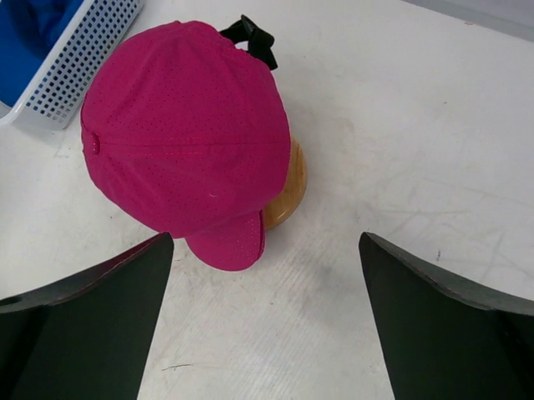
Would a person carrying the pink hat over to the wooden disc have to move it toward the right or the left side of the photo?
right
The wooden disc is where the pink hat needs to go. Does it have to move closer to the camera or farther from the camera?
farther
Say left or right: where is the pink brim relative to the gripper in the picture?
left
